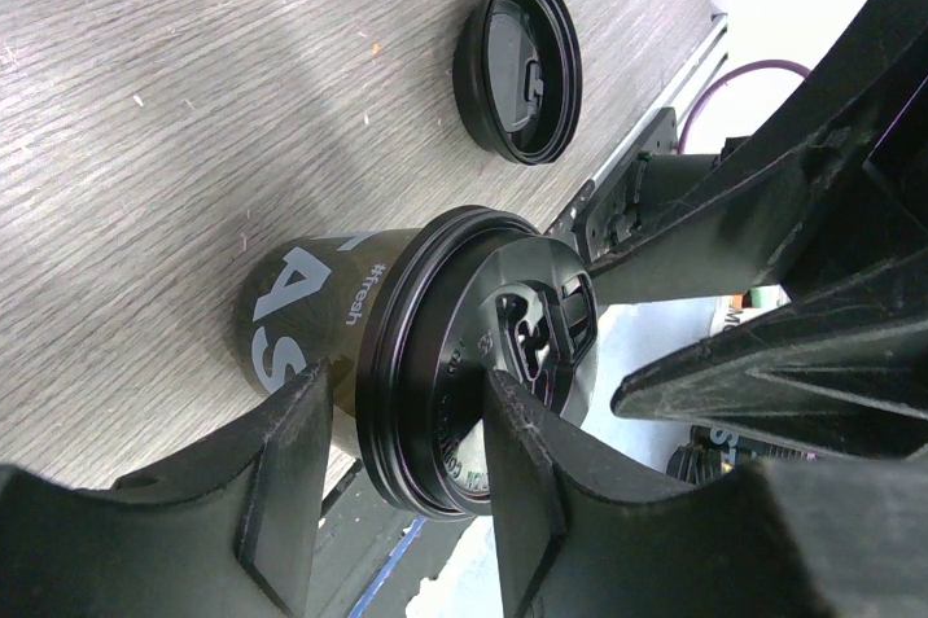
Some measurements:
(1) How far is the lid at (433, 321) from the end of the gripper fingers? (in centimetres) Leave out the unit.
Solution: 2.7
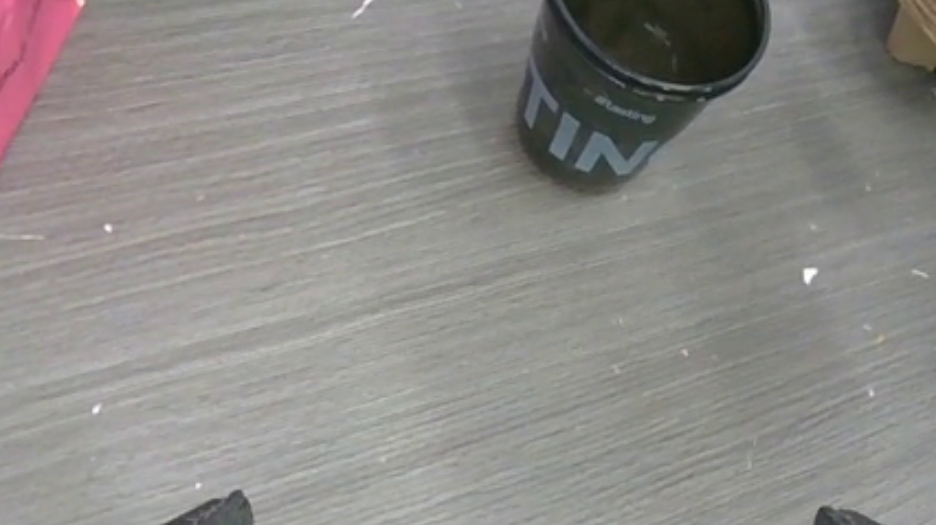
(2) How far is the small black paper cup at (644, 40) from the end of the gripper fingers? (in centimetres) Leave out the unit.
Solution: 31.7
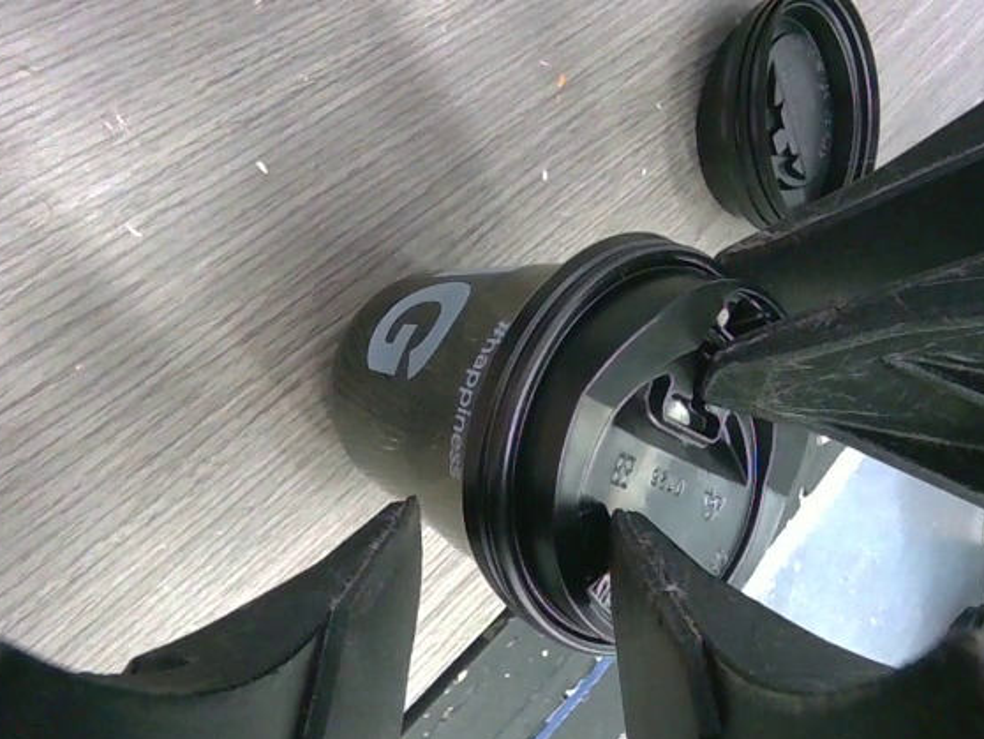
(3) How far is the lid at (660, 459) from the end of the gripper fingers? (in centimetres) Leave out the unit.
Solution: 3.3
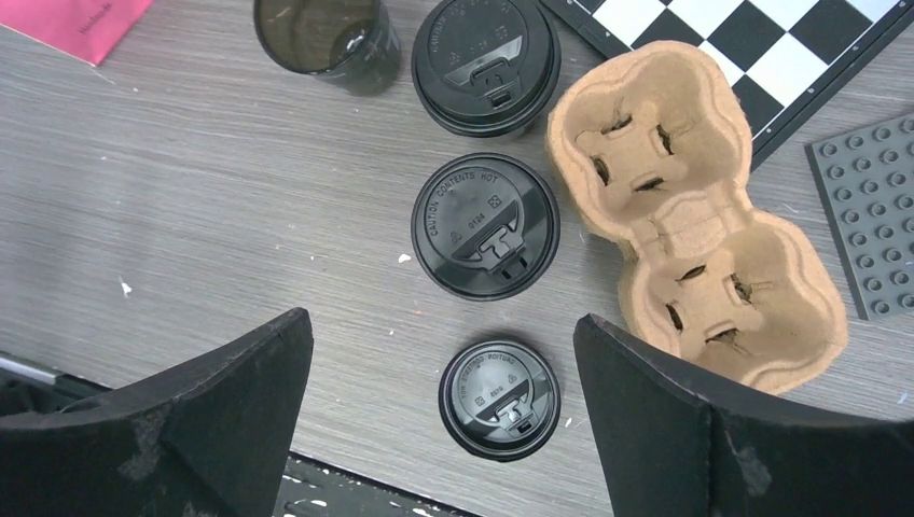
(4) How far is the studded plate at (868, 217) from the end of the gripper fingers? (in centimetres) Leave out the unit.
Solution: 33.5
